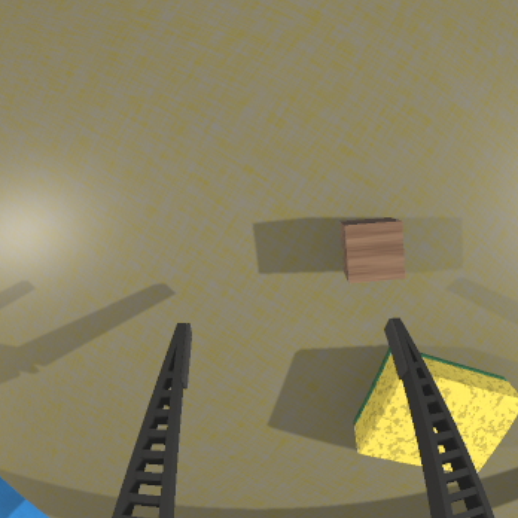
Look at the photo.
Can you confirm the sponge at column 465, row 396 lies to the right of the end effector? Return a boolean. true
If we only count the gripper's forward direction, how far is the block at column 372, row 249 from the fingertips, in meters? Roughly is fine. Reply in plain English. The block at column 372, row 249 lies ahead of the gripper tips, along the gripper axis, by 0.04 meters.
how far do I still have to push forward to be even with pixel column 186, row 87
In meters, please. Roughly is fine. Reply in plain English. To be level with pixel column 186, row 87, the gripper must still advance 0.13 meters.
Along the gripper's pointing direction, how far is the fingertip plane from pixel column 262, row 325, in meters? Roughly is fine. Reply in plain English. The approach-axis offset between the TCP and pixel column 262, row 325 is 0.05 meters.
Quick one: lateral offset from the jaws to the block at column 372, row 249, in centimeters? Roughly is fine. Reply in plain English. Laterally, the block at column 372, row 249 lies away from the gripper tips by 4 centimeters to the right.
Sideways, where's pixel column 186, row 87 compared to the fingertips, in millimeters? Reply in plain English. Compared with the fingertips, pixel column 186, row 87 sits off to the side by 49 millimeters to the left.
